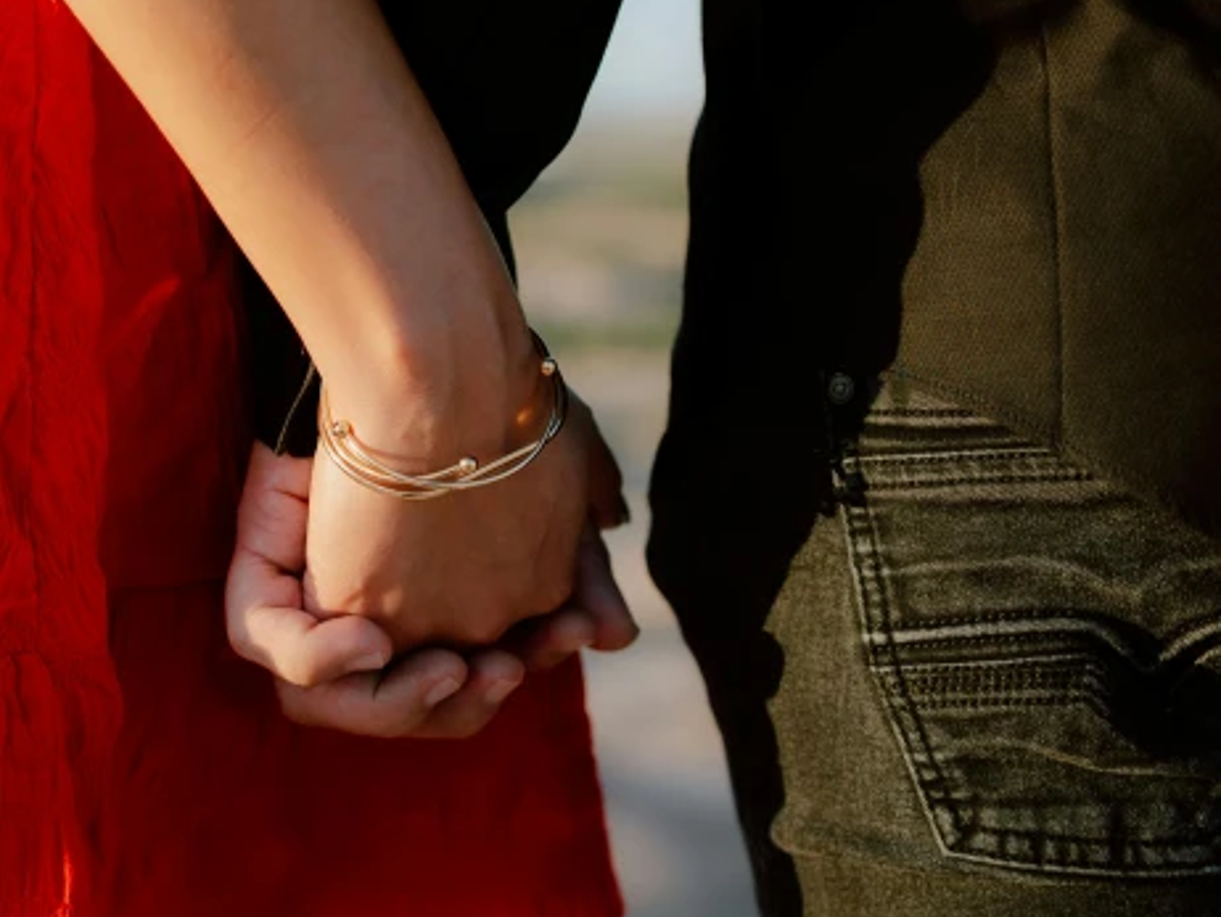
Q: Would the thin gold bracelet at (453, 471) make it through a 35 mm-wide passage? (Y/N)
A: N
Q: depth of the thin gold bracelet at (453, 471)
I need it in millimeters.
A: 935
